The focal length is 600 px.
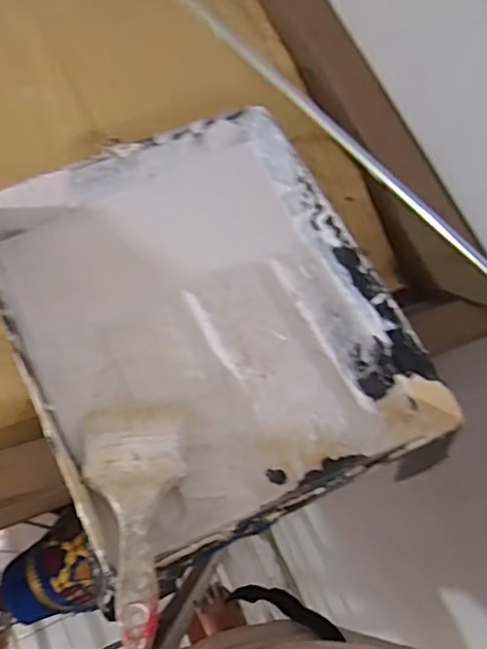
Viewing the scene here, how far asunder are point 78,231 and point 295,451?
0.284m

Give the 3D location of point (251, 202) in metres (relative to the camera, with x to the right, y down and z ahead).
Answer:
(0.006, -0.114, 0.586)

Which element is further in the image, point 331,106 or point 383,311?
point 331,106

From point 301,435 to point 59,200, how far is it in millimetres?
296

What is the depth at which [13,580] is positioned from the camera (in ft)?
1.942

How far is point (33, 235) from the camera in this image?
55.3 centimetres

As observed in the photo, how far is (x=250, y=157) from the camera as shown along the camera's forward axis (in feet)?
1.960

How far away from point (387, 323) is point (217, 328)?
14.2cm

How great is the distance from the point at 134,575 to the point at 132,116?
461 mm

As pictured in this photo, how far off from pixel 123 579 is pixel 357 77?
52.7 cm

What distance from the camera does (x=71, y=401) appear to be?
0.469 m

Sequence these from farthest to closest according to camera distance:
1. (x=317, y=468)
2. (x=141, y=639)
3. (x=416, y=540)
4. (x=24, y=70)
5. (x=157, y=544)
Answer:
1. (x=416, y=540)
2. (x=24, y=70)
3. (x=317, y=468)
4. (x=157, y=544)
5. (x=141, y=639)

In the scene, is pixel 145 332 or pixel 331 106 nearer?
pixel 145 332

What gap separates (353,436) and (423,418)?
60mm

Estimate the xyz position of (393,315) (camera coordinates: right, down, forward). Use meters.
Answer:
(0.122, -0.006, 0.508)

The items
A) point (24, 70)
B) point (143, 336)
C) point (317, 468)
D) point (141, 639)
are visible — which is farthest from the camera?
point (24, 70)

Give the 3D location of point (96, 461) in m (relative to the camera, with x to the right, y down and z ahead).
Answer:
(-0.107, 0.100, 0.424)

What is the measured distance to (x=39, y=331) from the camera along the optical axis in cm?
50.6

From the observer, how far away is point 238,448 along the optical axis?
0.463 metres

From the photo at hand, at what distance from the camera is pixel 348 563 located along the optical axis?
4.817 feet

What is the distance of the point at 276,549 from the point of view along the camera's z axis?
2.402 metres

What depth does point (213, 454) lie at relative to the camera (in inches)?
18.01

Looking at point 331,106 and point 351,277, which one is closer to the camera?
point 351,277
